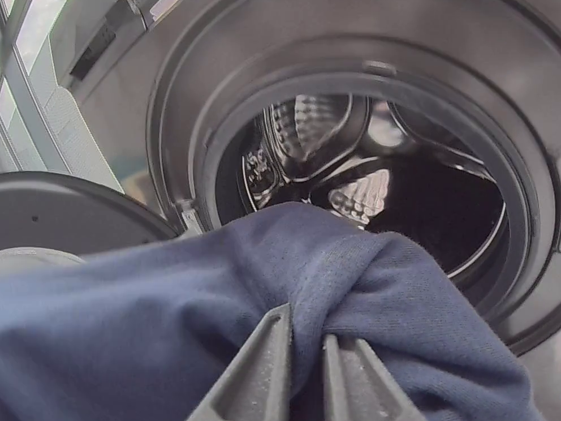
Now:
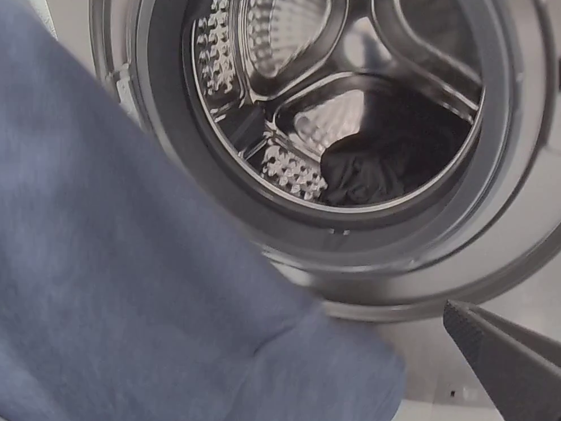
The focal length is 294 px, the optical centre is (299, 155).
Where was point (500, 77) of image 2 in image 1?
[520, 215]
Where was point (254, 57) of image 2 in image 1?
[285, 147]
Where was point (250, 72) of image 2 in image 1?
[283, 160]
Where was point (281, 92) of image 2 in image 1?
[314, 174]
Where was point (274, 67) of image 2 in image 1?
[304, 152]
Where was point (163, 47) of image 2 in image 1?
[226, 186]
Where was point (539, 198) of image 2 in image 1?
[555, 283]
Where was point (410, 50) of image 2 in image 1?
[429, 129]
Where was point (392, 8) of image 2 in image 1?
hidden
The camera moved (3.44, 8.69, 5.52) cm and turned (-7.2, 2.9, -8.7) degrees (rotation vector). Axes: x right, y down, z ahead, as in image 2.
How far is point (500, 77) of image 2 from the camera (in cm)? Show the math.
Match in image 1: (520, 215)
Lens distortion: too large to triangulate
Estimated depth ≈ 14.0 cm
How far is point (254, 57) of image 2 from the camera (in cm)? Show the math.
Match in image 1: (285, 147)
Lens distortion: small
With the camera's turn undone = (285, 147) rotated by (7.2, -2.9, 8.7) degrees = (274, 107)
Shift in y = 107 - 57 = 50 px
Pixels from centre = 107 - 155 = -48 px
Depth = (focal length × move down - pixels from centre × move ahead) / shift = (294 × 8.69 - (-48) × 5.52) / 50 = (2554.86 - (-264.96)) / 50 = 2819.82 / 50 = 56.4 cm
